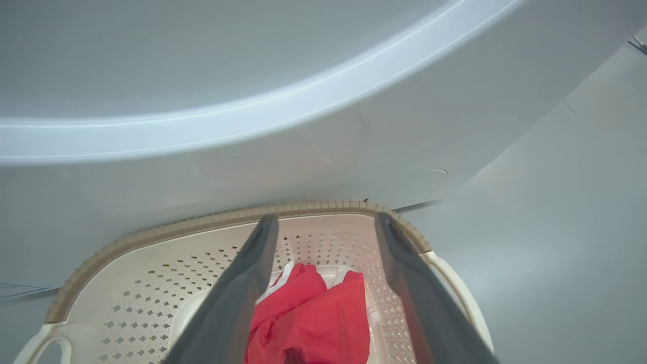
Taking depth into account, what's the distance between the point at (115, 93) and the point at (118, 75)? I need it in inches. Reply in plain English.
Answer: Measured point to point, the point at (115, 93) and the point at (118, 75) are 0.3 inches apart.
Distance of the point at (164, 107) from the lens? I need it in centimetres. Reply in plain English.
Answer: From the viewpoint of this photo, the point at (164, 107) is 10.8 centimetres away.
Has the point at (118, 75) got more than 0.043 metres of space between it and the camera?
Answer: yep
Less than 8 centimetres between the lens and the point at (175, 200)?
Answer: nope
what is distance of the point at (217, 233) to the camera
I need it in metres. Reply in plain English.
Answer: From the lens, the point at (217, 233) is about 0.177 metres away.
